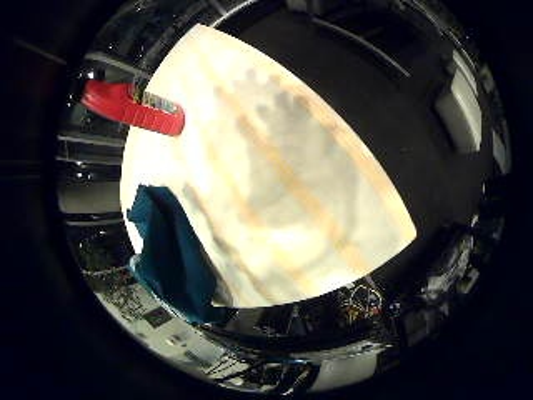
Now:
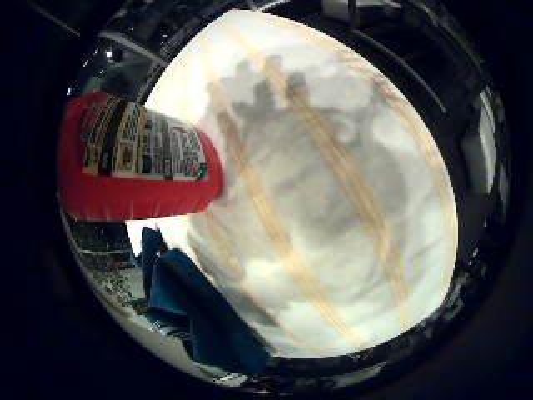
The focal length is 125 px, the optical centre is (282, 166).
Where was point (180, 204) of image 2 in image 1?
[163, 123]
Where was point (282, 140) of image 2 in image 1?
[205, 94]
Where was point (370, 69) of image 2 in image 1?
[246, 49]
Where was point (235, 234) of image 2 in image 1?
[187, 144]
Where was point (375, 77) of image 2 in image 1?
[247, 52]
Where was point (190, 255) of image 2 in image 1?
[167, 182]
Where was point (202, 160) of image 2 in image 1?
[174, 109]
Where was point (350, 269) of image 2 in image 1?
[229, 138]
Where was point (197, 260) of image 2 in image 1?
[170, 182]
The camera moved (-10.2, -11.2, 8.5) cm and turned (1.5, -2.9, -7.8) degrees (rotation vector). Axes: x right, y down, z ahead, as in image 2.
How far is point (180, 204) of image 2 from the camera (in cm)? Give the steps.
In image 1: (163, 123)
Lens distortion: too large to triangulate
Estimated depth: about 6.5 cm
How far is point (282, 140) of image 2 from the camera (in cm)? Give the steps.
In image 1: (205, 94)
Lens distortion: too large to triangulate
Estimated depth: about 9.3 cm
